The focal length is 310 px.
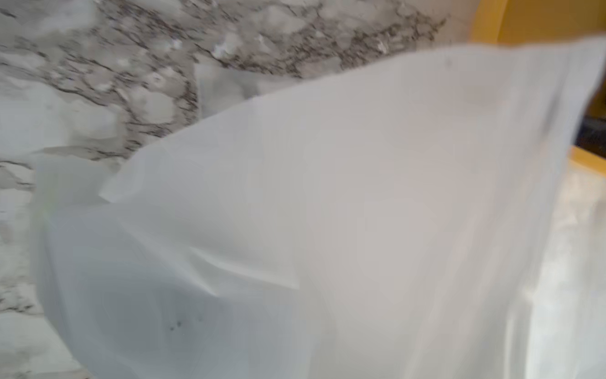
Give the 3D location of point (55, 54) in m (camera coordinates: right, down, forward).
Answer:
(-0.166, -0.085, 0.252)

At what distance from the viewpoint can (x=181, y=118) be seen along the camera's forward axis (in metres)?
0.253

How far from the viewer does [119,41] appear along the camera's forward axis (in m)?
0.250

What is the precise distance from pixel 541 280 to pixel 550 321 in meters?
0.044

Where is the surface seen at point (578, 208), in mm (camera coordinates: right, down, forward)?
(258, 16, 248)

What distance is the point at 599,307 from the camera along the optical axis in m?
0.255

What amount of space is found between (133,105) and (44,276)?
136 millimetres

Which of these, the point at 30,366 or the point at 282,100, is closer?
the point at 282,100

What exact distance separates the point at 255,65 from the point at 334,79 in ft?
0.197

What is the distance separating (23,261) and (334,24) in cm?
28.7

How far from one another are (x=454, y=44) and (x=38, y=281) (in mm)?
365

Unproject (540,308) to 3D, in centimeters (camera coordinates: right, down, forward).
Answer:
(23.1, 10.8, 25.7)

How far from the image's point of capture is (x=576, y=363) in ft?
0.853

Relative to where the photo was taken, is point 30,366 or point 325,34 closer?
point 325,34

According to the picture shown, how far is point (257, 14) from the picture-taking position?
24.5cm

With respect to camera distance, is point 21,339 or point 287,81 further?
point 21,339

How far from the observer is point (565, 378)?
0.858ft

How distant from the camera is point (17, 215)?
10.33 inches

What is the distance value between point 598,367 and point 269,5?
0.445m

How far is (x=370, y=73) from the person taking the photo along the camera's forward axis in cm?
24.3

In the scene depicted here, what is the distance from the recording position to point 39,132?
0.843ft
